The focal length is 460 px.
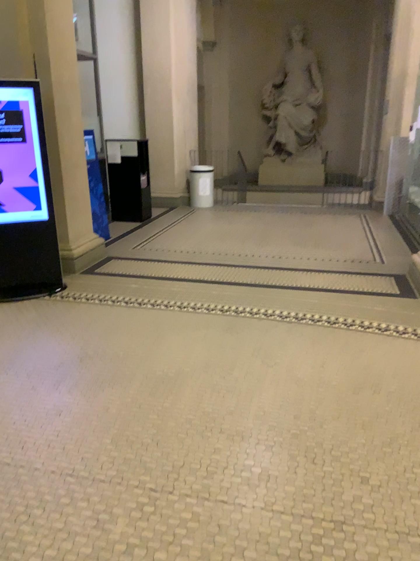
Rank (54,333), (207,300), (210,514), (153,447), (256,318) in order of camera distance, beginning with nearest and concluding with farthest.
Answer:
(210,514) < (153,447) < (54,333) < (256,318) < (207,300)

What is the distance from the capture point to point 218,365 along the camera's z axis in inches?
118

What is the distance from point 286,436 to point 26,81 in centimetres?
382

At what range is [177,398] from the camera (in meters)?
2.63

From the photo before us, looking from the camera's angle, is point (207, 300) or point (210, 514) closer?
point (210, 514)

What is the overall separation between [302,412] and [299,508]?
2.21ft

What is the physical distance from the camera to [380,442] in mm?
2258

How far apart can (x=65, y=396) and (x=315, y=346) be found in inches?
66.5

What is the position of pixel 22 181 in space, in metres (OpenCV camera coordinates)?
(-1.63, -0.80, 4.04)

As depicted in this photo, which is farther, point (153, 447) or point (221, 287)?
point (221, 287)

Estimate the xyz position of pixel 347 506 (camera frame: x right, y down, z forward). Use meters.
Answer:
(0.56, 0.94, 1.89)

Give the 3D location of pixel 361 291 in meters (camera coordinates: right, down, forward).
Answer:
(1.41, 0.16, 4.32)

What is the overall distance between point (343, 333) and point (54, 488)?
2284mm

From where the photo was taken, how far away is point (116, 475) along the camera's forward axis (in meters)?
2.05

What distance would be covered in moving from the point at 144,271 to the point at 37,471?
2845 mm

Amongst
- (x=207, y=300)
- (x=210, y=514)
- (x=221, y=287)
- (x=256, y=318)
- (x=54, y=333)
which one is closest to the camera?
(x=210, y=514)

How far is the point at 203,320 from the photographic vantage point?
3.67 meters

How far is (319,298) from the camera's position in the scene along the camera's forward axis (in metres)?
4.14

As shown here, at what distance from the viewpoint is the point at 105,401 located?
262 centimetres

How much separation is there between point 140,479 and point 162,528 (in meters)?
0.27

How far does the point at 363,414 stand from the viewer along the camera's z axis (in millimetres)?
2482

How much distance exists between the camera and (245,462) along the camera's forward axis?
83.8 inches

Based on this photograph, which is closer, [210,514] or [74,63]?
[210,514]
